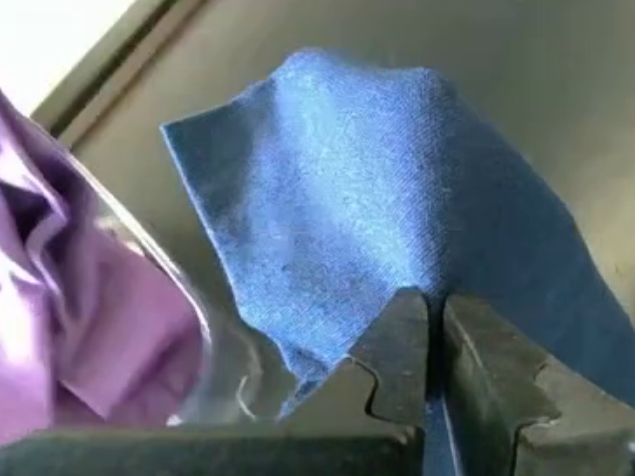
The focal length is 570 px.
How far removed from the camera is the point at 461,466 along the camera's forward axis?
0.082 metres

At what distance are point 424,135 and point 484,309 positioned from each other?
4.3 centimetres

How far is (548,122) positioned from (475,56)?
2.49 inches

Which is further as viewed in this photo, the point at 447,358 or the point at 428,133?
the point at 428,133

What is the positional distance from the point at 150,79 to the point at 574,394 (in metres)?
0.375

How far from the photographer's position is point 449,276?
0.111 metres

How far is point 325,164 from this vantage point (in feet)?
0.445

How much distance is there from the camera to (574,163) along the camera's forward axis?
308 millimetres

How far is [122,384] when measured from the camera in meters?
0.257

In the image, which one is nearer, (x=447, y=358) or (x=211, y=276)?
(x=447, y=358)

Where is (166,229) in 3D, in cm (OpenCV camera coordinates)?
(-9.0, -0.6, 35.4)

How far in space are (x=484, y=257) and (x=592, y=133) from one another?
0.786 feet

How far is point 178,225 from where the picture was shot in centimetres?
35.3

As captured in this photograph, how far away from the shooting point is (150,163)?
36.9 centimetres

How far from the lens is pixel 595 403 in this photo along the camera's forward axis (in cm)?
6.1

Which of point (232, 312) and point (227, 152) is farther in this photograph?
point (232, 312)

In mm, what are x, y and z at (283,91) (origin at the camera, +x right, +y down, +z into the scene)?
(-9, -38, 147)

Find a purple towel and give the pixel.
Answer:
(28,300)
